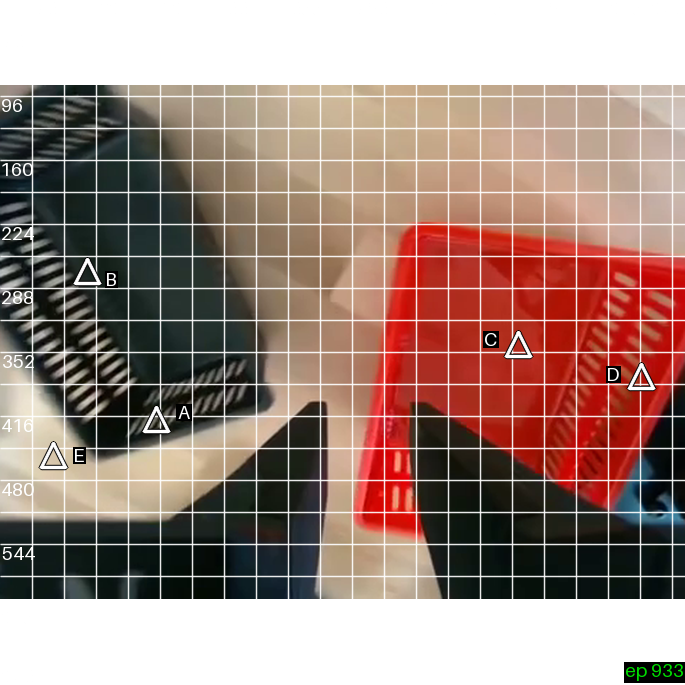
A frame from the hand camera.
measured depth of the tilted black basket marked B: 24.2 centimetres.
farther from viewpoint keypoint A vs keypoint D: Keypoint A.
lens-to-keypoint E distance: 30.7 centimetres.
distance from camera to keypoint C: 22.7 centimetres.
